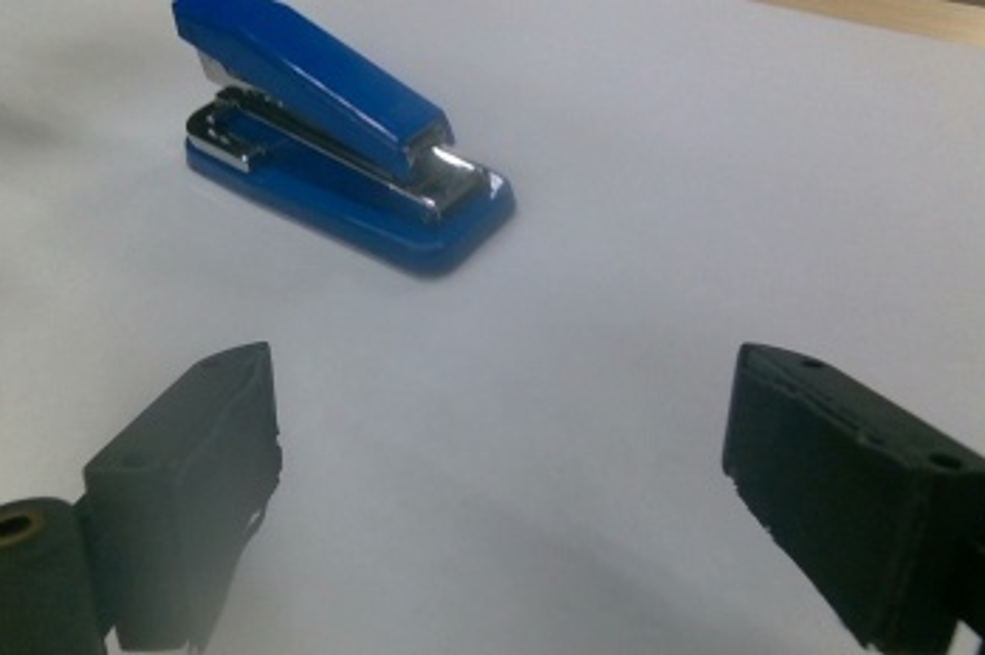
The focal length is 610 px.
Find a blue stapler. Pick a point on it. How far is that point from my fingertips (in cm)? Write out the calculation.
Where the fingertips would meet: pixel (493, 385), depth ~ 11.2 cm
Blue stapler: pixel (320, 136), depth ~ 20.9 cm
Ahead = object depth - fingertip depth = 20.9 - 11.2 = 9.7 cm
Right of the fingertips ~ -5.1 cm
Down from the fingertips ~ -7.8 cm
Straight-line distance = sqrt(ahead**2 + right**2 + down**2) = sqrt(9.7**2 + (-5.1)**2 + (-7.8)**2) = 13.5 cm
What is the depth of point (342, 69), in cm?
19.3
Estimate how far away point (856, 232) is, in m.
0.19
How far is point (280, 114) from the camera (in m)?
0.22
